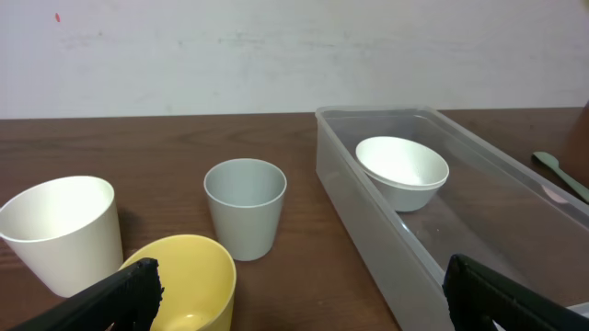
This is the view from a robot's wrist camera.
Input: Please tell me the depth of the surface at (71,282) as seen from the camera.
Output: 24.3 cm
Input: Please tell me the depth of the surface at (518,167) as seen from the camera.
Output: 31.1 cm
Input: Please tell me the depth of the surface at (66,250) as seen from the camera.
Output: 22.0 cm
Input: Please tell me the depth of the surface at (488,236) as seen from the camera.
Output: 35.2 cm
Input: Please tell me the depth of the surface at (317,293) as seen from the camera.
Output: 28.2 cm
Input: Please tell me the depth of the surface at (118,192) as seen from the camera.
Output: 37.7 cm
